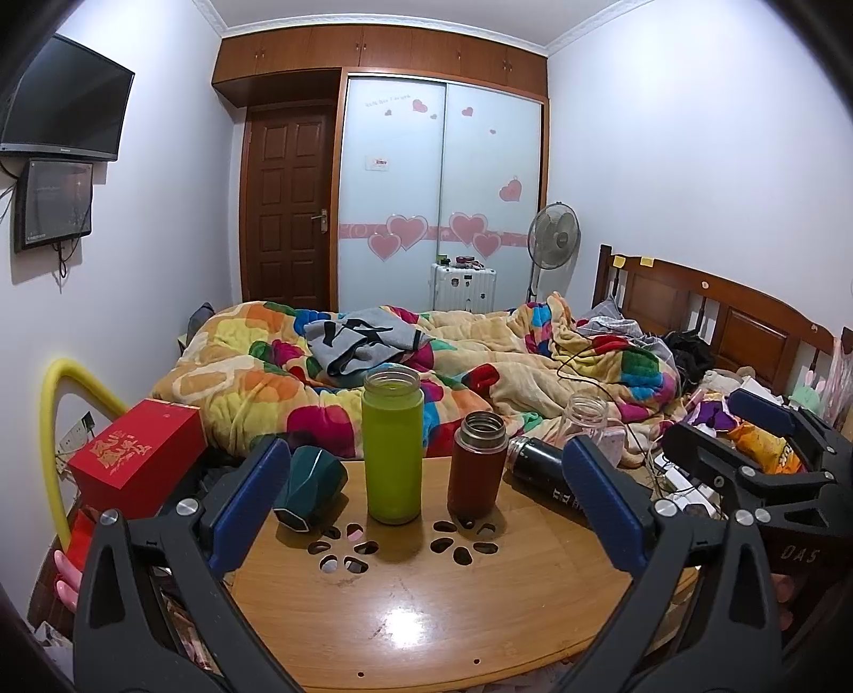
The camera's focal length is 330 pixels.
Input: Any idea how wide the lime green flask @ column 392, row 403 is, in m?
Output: 0.059 meters
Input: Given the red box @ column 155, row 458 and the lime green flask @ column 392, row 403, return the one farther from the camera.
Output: the red box
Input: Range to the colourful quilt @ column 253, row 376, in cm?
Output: 63.9 centimeters
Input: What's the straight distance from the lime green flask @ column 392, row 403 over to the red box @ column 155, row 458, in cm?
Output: 42.3 centimeters
